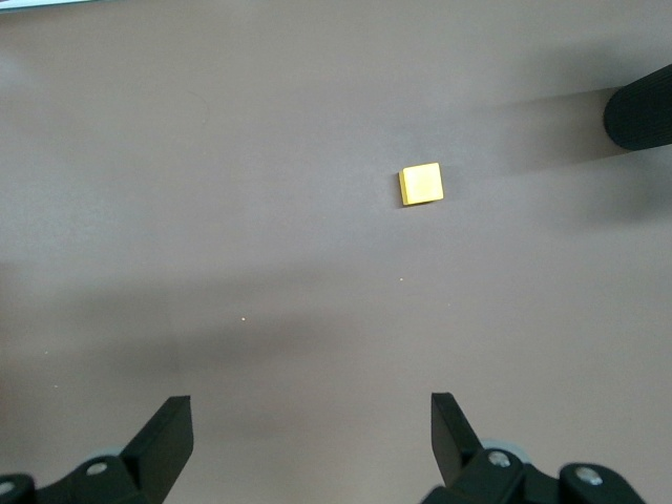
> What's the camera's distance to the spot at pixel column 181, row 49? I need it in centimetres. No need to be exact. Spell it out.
Fifty-eight centimetres.
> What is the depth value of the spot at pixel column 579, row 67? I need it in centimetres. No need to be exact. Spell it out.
Fifty-eight centimetres.
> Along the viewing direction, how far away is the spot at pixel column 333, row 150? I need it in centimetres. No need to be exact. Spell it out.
Fifty-nine centimetres.
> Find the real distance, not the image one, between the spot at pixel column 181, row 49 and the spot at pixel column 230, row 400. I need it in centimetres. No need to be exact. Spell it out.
Fifty-three centimetres.
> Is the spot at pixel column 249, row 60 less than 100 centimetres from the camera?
Yep.
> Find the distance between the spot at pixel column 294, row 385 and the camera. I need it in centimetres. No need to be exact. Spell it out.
Sixty-two centimetres.
